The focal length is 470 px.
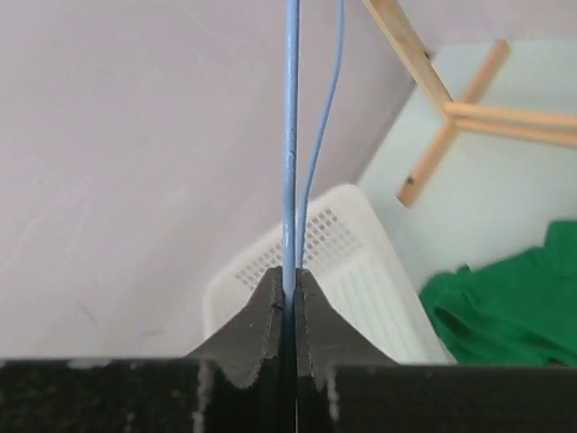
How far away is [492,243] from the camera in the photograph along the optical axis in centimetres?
52.8

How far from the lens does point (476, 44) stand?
0.72 m

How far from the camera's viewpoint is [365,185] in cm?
71.7

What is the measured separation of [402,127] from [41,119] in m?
0.50

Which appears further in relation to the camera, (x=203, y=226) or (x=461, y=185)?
(x=203, y=226)

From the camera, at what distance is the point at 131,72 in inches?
21.88

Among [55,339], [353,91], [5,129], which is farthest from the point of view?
[353,91]

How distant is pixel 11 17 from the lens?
473 millimetres

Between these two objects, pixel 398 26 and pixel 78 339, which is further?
pixel 78 339

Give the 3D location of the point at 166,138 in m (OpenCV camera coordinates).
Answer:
(-0.157, -0.099, 0.602)

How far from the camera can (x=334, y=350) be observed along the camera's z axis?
0.09 m

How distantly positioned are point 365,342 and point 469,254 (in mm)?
493

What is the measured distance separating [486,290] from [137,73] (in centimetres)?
45.7

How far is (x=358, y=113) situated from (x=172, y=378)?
0.76 metres

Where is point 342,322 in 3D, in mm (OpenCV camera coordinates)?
(12, 23, 100)

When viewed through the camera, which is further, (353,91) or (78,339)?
(353,91)

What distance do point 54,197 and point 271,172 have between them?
0.30 meters

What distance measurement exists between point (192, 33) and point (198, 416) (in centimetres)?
61.4

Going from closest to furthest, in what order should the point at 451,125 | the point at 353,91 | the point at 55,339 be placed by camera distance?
1. the point at 55,339
2. the point at 451,125
3. the point at 353,91

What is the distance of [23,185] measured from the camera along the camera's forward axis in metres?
0.52

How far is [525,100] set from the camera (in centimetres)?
60.5

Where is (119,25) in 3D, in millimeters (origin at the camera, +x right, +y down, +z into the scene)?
(-192, -217, 534)

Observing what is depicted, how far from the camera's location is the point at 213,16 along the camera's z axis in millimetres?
597
